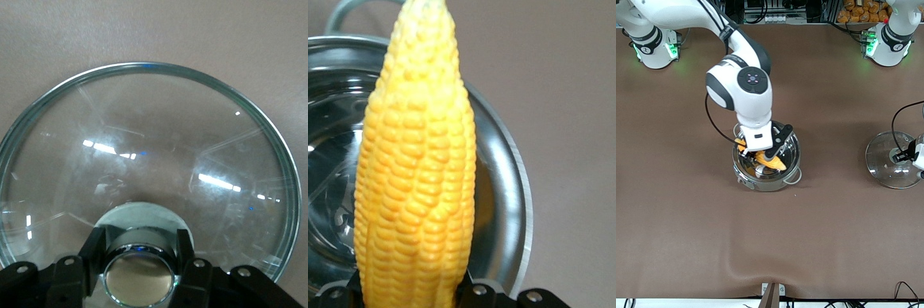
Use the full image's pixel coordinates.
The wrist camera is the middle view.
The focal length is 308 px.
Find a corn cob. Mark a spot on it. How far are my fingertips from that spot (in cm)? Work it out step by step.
Where the fingertips would meet: pixel (414, 264), depth ≈ 16.4 cm
Corn cob: pixel (415, 184), depth ≈ 10.5 cm
Forward = object depth - fingertip depth = 10.5 - 16.4 = -5.9 cm
Right of the fingertips ≈ 0.4 cm
Down from the fingertips ≈ -4.9 cm
Straight-line distance = sqrt(forward^2 + right^2 + down^2) = sqrt((-5.9)^2 + 0.4^2 + (-4.9)^2) = 7.7 cm
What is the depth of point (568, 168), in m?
0.345
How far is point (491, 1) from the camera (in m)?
0.315
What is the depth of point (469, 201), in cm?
11.3
